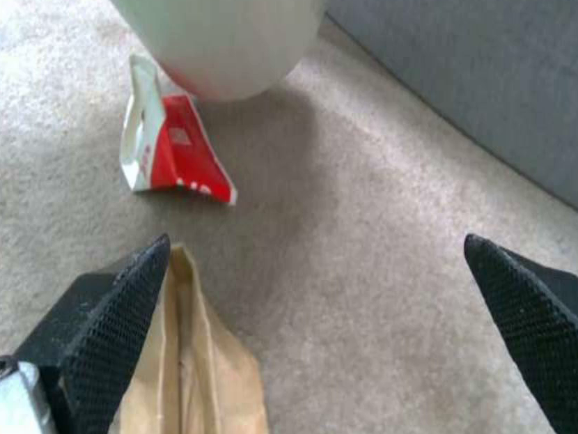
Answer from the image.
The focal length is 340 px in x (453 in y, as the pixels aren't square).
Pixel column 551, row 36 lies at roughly 12.7 in from the camera.
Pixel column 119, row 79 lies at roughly 17.3 in from the camera.
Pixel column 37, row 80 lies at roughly 16.7 in from the camera.
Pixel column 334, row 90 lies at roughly 18.2 in from the camera.
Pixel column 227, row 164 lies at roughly 14.6 in from the camera.
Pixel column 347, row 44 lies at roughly 21.1 in from the camera.
